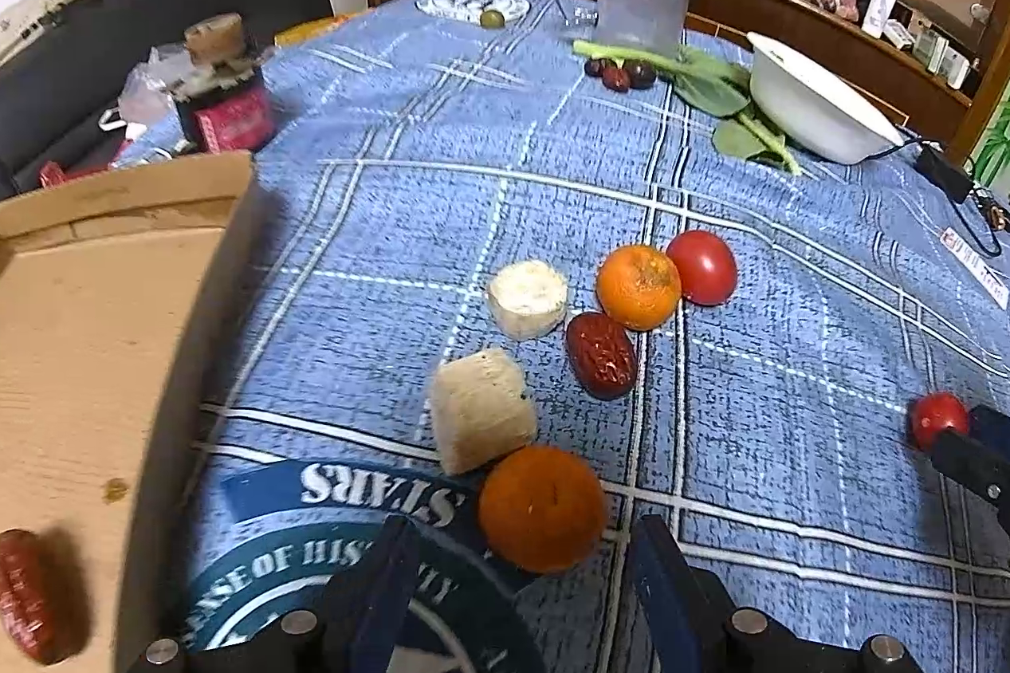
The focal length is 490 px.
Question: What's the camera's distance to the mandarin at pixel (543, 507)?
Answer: The depth is 12.0 centimetres.

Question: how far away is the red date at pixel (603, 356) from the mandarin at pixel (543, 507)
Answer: Estimated: 5.9 centimetres.

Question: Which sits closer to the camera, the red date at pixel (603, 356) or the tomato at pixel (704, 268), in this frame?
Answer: The red date, it seems.

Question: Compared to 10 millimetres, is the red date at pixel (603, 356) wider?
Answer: yes

